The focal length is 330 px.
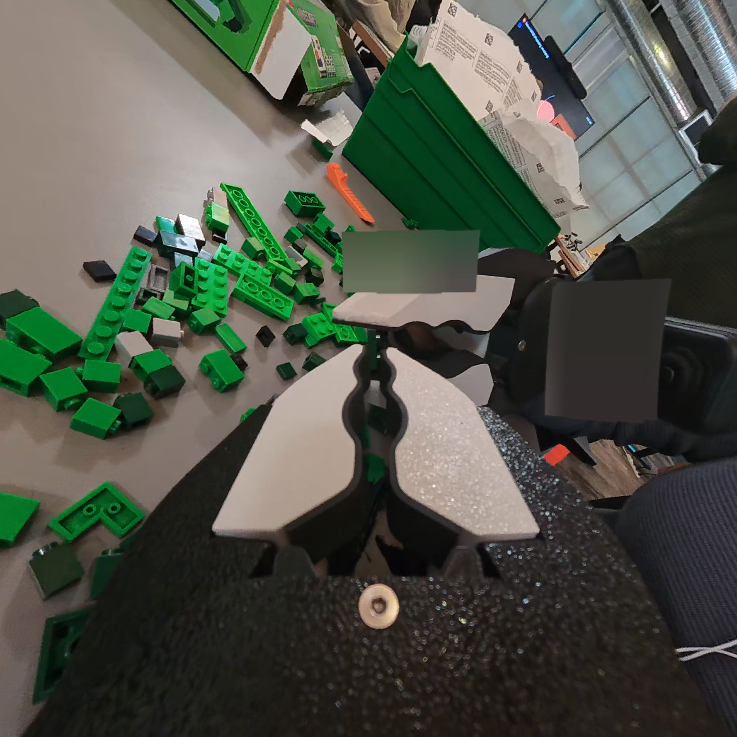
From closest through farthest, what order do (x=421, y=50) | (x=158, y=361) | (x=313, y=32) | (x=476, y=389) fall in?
1. (x=158, y=361)
2. (x=476, y=389)
3. (x=313, y=32)
4. (x=421, y=50)

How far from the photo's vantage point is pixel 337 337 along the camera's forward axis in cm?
21.2

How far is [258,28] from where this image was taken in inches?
12.85

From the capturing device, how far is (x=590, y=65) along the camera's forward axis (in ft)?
16.174

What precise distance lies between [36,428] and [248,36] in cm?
40.9

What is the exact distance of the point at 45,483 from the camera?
9.7cm

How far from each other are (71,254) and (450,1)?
51.8 cm

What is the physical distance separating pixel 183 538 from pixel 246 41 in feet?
1.479

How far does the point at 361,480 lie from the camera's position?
73mm

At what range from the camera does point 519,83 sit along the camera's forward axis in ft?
1.503

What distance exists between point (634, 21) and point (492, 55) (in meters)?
6.337

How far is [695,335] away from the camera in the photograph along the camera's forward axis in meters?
0.135

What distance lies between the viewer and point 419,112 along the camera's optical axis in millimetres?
376

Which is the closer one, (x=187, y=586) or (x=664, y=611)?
(x=187, y=586)

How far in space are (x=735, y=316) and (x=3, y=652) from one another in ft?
3.238

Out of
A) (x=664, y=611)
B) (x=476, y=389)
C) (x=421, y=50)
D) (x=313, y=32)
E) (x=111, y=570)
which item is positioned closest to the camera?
(x=111, y=570)

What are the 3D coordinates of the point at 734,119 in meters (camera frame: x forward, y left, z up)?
(0.616, -0.683, 0.462)

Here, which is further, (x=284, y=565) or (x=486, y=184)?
(x=486, y=184)

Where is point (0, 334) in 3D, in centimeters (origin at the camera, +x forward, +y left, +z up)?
(10.9, 11.7, 1.1)

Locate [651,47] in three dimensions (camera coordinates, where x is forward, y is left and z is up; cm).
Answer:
(429.0, -364.1, 410.3)

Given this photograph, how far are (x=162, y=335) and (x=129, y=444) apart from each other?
0.045m

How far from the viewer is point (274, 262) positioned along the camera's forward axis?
0.677ft

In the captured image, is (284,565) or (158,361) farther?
(158,361)
